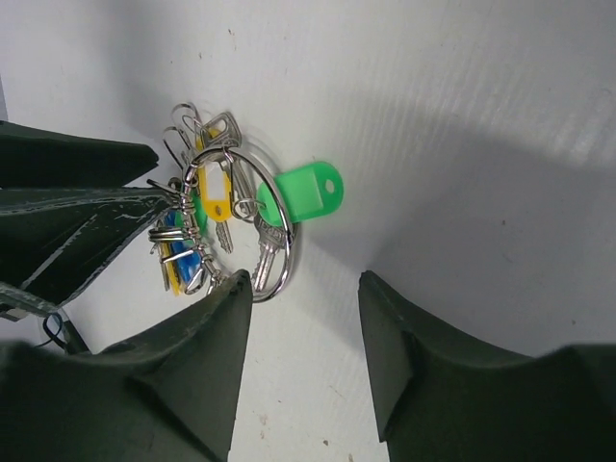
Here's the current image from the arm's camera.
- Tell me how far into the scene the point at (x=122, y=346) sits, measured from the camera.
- 76 millimeters
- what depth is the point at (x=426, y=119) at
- 120 millimeters
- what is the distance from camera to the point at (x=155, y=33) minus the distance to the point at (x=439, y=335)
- 133 millimeters
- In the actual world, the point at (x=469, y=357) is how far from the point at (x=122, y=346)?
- 67 millimeters
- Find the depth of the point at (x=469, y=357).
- 66 millimeters
